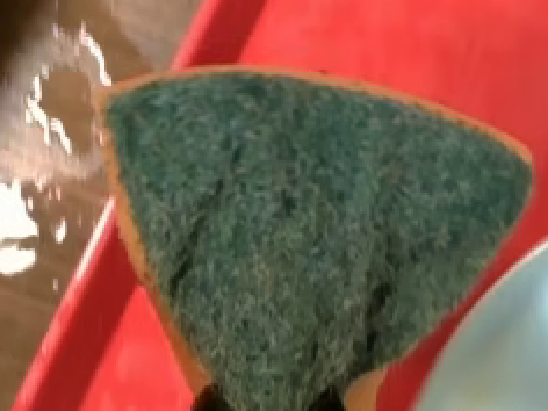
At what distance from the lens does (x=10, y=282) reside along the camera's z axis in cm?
20.5

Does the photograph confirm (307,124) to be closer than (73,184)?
Yes

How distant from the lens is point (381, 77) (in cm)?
21.2

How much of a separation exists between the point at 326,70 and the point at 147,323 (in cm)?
8.5

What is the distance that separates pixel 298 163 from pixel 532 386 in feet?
0.445

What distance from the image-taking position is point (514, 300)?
19.9 cm

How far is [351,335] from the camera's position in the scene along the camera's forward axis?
87 millimetres

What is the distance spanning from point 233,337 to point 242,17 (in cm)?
14.0

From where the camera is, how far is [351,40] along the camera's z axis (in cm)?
21.3

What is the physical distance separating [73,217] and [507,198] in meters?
0.138

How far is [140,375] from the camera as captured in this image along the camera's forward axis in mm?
201

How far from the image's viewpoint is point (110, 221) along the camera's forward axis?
19.1 cm

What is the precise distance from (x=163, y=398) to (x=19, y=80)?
9.7 cm

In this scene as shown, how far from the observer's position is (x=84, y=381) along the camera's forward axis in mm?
198

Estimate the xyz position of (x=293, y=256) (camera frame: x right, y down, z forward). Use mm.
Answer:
(2, 6, 89)

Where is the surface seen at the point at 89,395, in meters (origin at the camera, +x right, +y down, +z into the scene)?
(-0.048, 0.049, 0.200)

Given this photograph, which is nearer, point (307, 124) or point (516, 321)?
point (307, 124)

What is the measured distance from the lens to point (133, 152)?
9.4 centimetres

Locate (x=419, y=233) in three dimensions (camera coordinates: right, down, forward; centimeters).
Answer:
(1.8, 0.3, 9.4)

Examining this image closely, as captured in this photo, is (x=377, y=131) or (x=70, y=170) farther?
(x=70, y=170)
